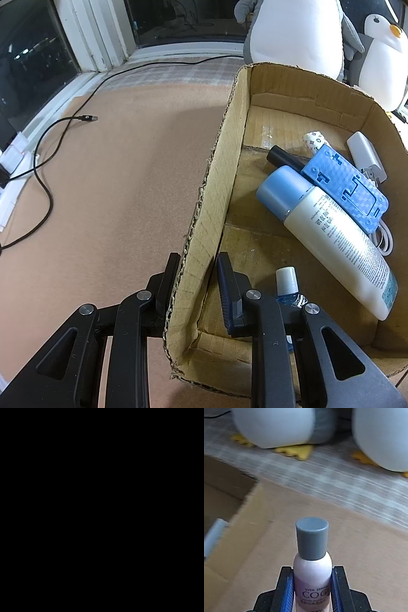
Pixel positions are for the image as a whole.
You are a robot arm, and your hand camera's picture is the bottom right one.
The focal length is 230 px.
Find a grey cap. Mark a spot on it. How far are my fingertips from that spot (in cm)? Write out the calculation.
Where the fingertips would meet: at (313, 577), depth ≈ 12.9 cm
Grey cap: at (312, 540), depth ≈ 9.9 cm
Ahead = object depth - fingertip depth = 9.9 - 12.9 = -3.0 cm
Right of the fingertips ≈ -0.1 cm
Down from the fingertips ≈ -2.5 cm
Total distance = √(ahead² + right² + down²) = √((-3.0)² + (-0.1)² + (-2.5)²) = 3.9 cm
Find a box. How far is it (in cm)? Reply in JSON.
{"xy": [233, 542], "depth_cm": 21.3}
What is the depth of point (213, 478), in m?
0.304
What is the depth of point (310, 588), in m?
0.108
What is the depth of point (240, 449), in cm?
36.5
